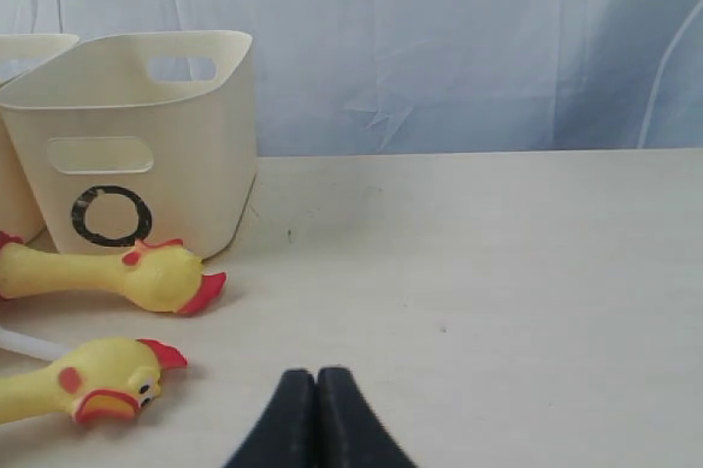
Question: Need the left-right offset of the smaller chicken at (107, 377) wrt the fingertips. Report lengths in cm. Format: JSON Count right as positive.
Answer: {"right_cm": -11.6}

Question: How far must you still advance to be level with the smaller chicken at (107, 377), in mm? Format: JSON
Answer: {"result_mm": 195}

